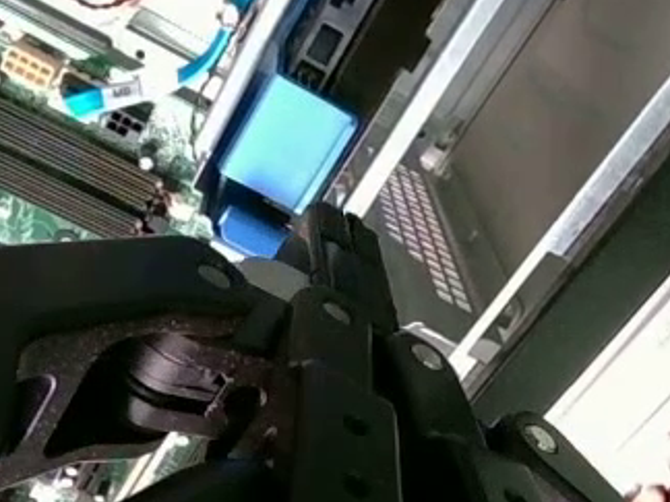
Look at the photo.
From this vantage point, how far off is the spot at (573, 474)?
About 0.12 metres.
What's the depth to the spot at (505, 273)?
I'd estimate 0.24 metres.
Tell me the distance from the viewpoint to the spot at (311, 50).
I'd say 0.18 metres.
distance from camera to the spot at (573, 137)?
That's 0.25 metres.
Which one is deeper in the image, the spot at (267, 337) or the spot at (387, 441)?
The spot at (267, 337) is further away.
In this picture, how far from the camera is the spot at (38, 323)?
Approximately 0.09 metres.
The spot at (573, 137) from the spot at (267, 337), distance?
Approximately 0.16 metres.
